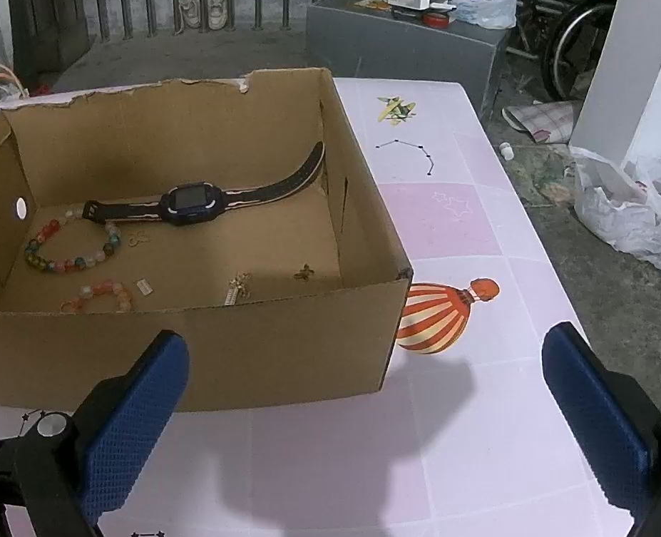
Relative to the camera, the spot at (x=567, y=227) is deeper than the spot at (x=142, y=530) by 0.891 m.
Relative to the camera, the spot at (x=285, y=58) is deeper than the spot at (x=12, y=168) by 1.419 m.
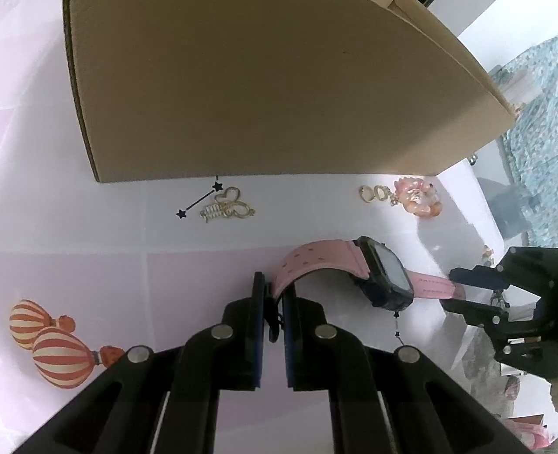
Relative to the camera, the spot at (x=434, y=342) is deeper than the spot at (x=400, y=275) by 0.033 m.
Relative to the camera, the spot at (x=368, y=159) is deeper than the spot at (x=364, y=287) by 0.041 m.
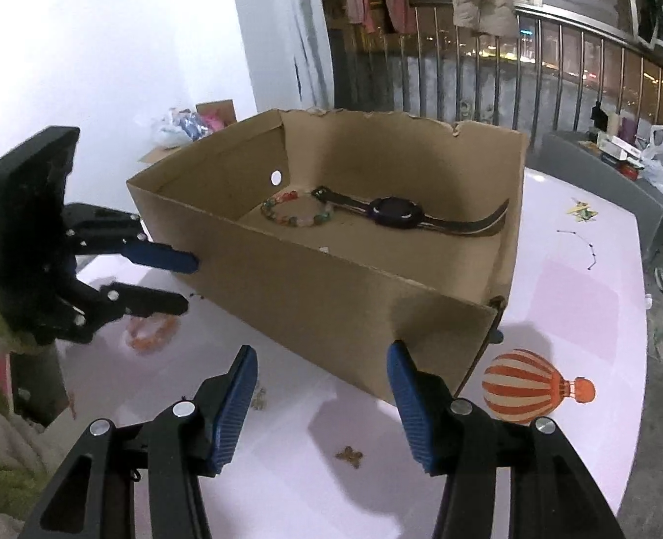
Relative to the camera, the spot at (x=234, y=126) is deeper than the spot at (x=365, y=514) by 0.185 m.
